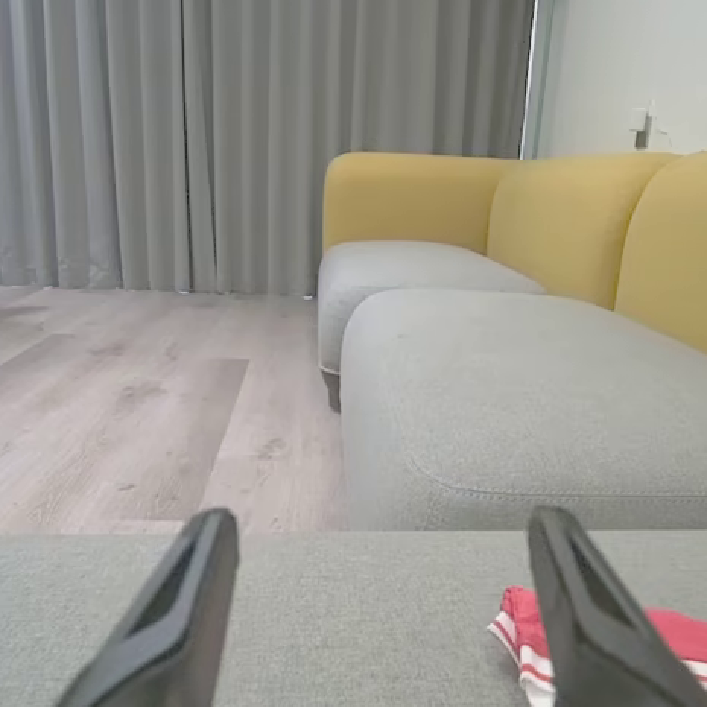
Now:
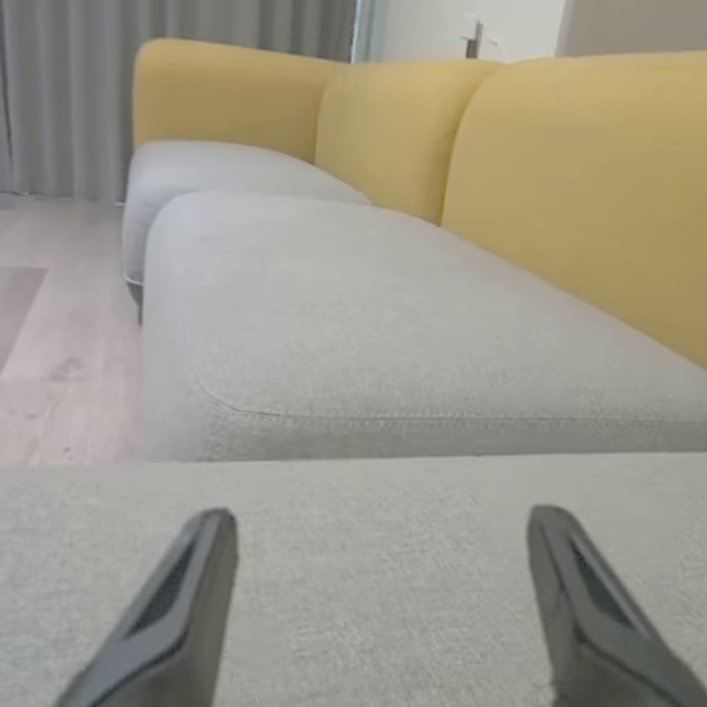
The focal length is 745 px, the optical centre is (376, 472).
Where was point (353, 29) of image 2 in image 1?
[522, 128]
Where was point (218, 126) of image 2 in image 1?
[398, 225]
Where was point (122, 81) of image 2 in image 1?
[313, 190]
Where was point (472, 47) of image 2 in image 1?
[641, 138]
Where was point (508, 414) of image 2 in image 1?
[695, 492]
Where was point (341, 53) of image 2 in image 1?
[510, 151]
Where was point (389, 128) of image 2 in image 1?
[562, 220]
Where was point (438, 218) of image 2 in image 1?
[611, 303]
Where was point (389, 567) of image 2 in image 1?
hidden
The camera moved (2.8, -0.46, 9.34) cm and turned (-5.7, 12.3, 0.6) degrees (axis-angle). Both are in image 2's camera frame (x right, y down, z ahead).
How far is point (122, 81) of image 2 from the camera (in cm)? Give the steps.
In image 1: (313, 190)
Lens distortion: small
Corrected for the turn = (313, 190) rotated by (5.7, -12.3, -0.6) degrees = (136, 88)
Shift in x = 136 − 122 = 14 px
Pixels from centre = 136 − 376 = -240 px
Depth = (focal length × move right − pixels from centre × move ahead) / shift = (745 × 2.8 − (-240) × 9.34) / 14 = (2086 − (-2241.6)) / 14 = 4327.6 / 14 = 309.1 cm
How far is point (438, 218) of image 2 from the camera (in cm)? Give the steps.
In image 1: (611, 303)
Lens distortion: small
Corrected for the turn = (611, 303) rotated by (5.7, -12.3, -0.6) degrees = (446, 230)
Shift in y = 230 − 218 = 12 px
Pixels from centre = 230 − 472 = -242 px
Depth = (focal length × move down − pixels from centre × move ahead) / shift = (745 × (-0.46) − (-242) × 9.34) / 12 = (-342.7 − (-2260.28)) / 12 = 1917.58 / 12 = 159.8 cm
